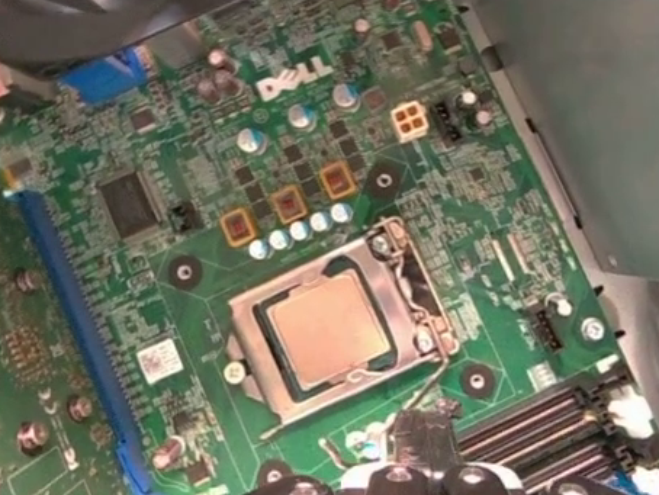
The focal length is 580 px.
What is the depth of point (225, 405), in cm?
19.4
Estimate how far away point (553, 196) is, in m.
0.21
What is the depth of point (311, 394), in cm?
19.0
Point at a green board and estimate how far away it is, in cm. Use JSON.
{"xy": [472, 205], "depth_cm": 20.1}
